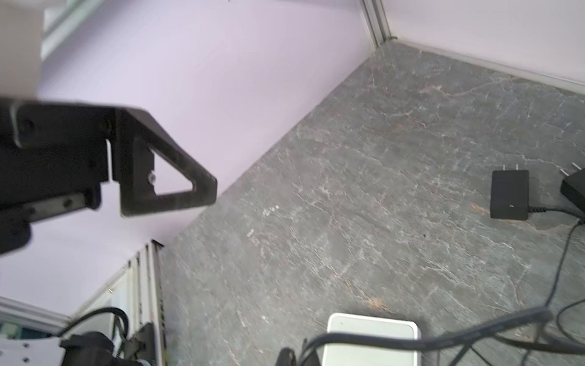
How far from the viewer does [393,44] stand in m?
0.639

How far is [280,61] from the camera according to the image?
0.635m

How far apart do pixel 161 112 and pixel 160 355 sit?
42.5 cm

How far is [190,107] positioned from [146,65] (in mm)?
102

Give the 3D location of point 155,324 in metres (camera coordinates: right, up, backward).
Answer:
(-0.264, -0.255, -0.537)

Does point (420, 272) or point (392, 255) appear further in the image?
point (392, 255)

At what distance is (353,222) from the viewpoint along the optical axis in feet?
1.431

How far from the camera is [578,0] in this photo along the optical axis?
33.9cm

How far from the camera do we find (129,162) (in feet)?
0.590

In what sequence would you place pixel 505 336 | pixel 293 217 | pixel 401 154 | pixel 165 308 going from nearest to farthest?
pixel 505 336 < pixel 401 154 < pixel 293 217 < pixel 165 308

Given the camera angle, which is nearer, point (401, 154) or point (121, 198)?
point (121, 198)

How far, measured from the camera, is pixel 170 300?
0.557m

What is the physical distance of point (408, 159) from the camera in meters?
0.449

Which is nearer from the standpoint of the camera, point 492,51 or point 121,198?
point 121,198

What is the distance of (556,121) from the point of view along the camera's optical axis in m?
0.362

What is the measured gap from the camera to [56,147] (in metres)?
0.159

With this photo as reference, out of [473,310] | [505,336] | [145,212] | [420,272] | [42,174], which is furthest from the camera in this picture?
[420,272]

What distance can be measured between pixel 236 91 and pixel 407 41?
37.5cm

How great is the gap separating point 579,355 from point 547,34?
367mm

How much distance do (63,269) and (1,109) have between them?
68.4 centimetres

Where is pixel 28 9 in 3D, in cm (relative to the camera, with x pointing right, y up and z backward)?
(-11.9, 7.2, -13.4)

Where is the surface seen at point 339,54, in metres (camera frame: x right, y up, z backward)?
(0.109, 0.278, -0.685)

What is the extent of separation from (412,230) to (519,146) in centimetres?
16.7
